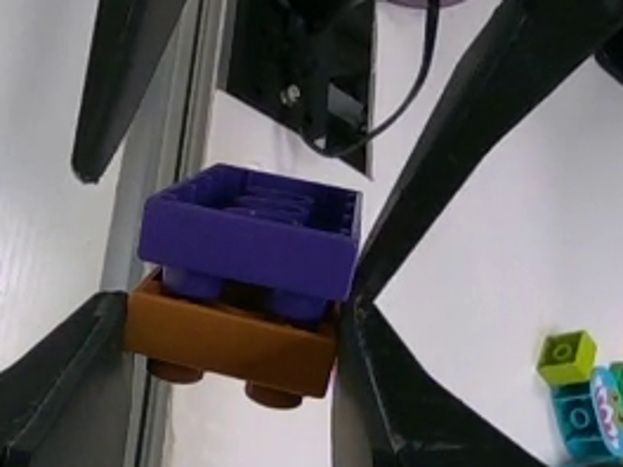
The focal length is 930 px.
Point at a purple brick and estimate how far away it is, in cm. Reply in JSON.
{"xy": [267, 232], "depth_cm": 13.5}
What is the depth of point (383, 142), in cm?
60.6
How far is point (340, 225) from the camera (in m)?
0.162
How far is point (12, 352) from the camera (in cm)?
39.3
